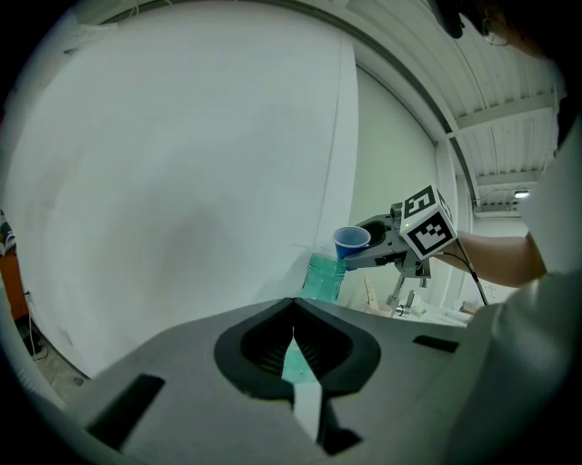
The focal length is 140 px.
[request] Between pixel (193, 147) and pixel (351, 180), which is nearer the lens?
[reply] Measured from the camera, the closer of pixel (351, 180) and pixel (193, 147) is pixel (193, 147).
[request] Between pixel (347, 221) and pixel (237, 288), which is nearer the lens?
[reply] Measured from the camera, the closer of pixel (237, 288) and pixel (347, 221) is pixel (237, 288).
[request] how far away is pixel (165, 202) from the camera in this shot
[reply] From the viewpoint of this photo, pixel (165, 202) is 230 mm away.
[request] Checking: how far is pixel (211, 168) from pixel (165, 202)?
[reply] Pixel (211, 168) and pixel (165, 202) sit about 127 mm from each other.
